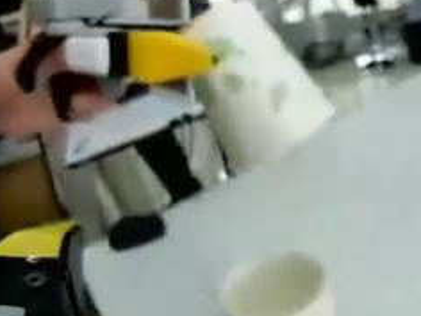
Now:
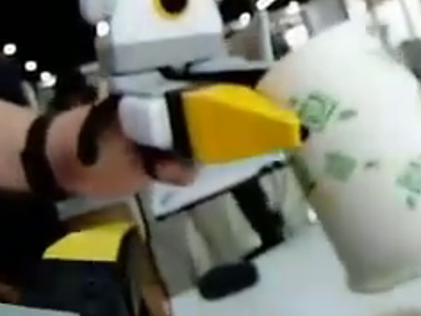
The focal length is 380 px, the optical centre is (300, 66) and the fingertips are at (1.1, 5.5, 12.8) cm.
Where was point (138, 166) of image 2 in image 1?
[53, 111]
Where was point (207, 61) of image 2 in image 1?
[120, 17]
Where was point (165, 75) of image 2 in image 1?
[87, 24]
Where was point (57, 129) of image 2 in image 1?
out of view
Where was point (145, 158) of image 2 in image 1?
[57, 104]
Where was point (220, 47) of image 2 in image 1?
[138, 4]
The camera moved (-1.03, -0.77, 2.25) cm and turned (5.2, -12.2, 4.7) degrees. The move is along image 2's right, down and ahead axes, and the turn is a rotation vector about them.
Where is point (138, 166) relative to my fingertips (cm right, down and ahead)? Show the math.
Match in image 1: (53, 111)
Lens distortion: too large to triangulate
Estimated depth ≈ 24.1 cm
Right of the camera ≈ -11.3 cm
Down from the camera ≈ 7.0 cm
From the fingertips = (right, down, depth) − fingertips = (-11.3, 7.0, 24.1) − (1.1, 5.5, 12.8) = (-12.4, 1.5, 11.3) cm
Would closing now pinch that exact spot? no
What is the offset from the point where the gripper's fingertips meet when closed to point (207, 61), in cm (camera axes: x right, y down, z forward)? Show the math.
Match in image 1: (120, 17)
Lens distortion: too large to triangulate
Estimated depth ≈ 24.2 cm
Right of the camera = (x − centre x) × depth / focal length = (207 − 300) × 24.2 / 380 = -5.9 cm
Down from the camera = (y − centre y) × depth / focal length = (61 − 66) × 24.2 / 380 = -0.3 cm
From the fingertips = (right, down, depth) − fingertips = (-5.9, -0.3, 24.2) − (1.1, 5.5, 12.8) = (-7.0, -5.8, 11.4) cm
Would closing now pinch that exact spot? no
